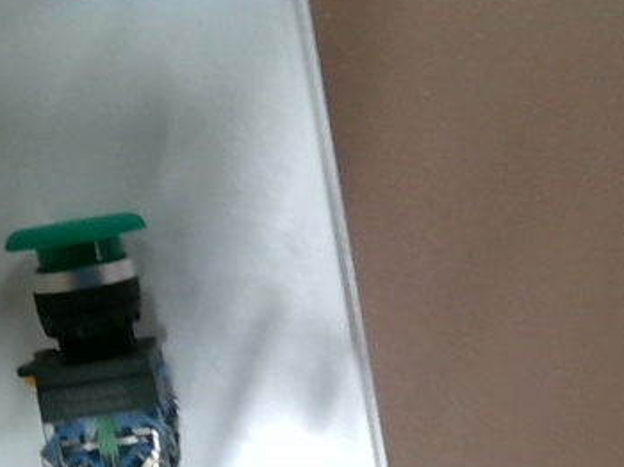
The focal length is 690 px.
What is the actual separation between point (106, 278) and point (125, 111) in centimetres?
5.8

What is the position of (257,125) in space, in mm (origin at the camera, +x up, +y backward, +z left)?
(33, -219, 17)

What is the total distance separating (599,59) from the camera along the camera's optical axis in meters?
0.31

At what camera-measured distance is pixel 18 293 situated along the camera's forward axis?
20.9cm

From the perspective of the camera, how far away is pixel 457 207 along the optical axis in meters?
0.30

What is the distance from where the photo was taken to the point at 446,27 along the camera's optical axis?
0.30 m

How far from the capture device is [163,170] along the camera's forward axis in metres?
0.21

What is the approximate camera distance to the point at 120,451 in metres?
0.18

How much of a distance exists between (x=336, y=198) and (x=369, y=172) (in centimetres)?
1.9

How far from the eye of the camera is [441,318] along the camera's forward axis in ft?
0.99

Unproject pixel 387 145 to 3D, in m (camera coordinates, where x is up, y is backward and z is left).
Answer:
(0.036, -0.299, -0.031)

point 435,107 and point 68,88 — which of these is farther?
point 435,107

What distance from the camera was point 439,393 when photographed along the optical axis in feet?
0.99

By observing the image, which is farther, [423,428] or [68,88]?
[423,428]

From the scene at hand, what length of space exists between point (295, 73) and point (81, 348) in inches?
4.17

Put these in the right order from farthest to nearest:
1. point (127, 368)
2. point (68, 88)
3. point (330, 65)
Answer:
point (330, 65), point (68, 88), point (127, 368)

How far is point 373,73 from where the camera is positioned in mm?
298

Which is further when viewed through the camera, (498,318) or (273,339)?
(498,318)

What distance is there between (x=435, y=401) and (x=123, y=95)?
18.4 cm

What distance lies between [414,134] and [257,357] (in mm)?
130

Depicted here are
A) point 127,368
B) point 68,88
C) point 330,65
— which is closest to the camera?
point 127,368

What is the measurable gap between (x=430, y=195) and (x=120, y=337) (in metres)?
0.16

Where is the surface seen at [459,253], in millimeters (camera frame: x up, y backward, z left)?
(-9, -303, -63)
